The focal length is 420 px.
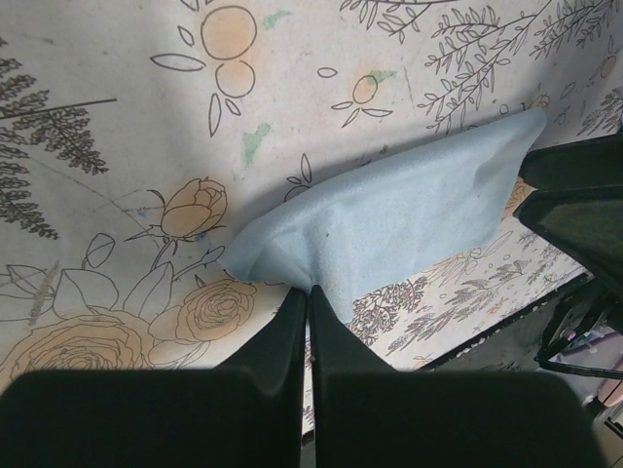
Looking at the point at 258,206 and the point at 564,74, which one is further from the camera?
the point at 564,74

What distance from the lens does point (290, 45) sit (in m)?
0.100

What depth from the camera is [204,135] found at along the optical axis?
3.97 inches

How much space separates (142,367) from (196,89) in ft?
0.297

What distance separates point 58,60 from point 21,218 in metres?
0.035

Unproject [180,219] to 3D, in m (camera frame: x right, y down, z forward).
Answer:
(-0.034, -0.004, 0.110)

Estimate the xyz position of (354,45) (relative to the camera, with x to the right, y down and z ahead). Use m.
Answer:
(0.011, -0.049, 0.109)

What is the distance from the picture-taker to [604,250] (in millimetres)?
152

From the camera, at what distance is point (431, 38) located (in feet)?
0.396

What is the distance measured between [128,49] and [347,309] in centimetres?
11.2

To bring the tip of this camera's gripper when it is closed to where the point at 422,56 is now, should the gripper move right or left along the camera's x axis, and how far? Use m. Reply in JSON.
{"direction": "right", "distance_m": 0.034}

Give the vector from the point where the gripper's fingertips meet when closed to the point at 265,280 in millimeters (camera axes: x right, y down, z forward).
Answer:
(-14, -5, -15)

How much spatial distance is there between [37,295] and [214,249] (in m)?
0.045

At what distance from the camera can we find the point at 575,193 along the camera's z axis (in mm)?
147

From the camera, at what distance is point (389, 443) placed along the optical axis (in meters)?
0.030

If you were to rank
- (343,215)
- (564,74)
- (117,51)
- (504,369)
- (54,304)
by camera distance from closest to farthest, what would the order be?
(117,51) → (54,304) → (343,215) → (564,74) → (504,369)

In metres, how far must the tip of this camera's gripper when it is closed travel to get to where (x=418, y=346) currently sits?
0.113

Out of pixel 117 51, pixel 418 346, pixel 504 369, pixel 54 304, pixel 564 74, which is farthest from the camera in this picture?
pixel 504 369

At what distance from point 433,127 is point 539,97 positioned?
5.7 centimetres

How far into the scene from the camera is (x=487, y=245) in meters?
0.209

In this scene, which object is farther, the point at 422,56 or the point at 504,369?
the point at 504,369

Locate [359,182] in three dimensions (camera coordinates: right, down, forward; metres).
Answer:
(0.015, -0.016, 0.132)

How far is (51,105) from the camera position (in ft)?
0.266

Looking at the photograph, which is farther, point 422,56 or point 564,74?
point 564,74

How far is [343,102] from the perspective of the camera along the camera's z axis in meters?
0.117

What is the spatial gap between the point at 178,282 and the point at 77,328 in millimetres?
28

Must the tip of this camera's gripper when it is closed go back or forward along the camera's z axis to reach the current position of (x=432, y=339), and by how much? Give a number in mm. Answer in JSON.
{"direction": "forward", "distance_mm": 90}
